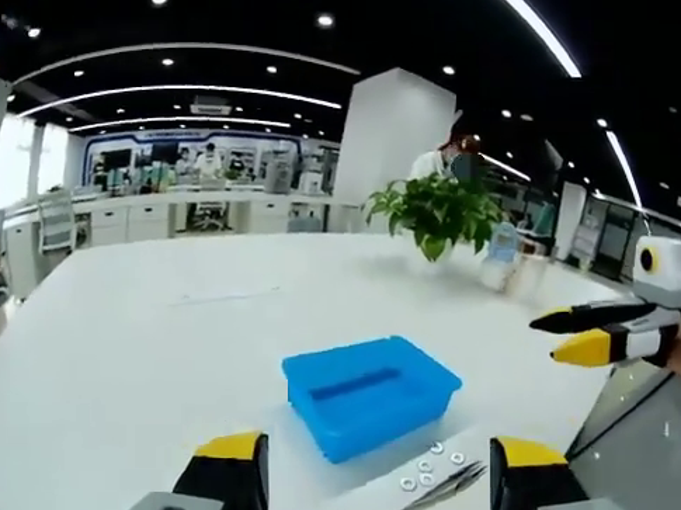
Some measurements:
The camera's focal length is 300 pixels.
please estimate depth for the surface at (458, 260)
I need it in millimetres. 1109 millimetres.
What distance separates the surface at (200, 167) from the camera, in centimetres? 491.9 centimetres.
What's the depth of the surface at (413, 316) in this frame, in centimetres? 56.3 centimetres.
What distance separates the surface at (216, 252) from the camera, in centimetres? 85.8 centimetres.
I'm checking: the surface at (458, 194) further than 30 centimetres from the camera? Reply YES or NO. YES.
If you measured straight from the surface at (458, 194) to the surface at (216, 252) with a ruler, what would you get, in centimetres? 71.7 centimetres.
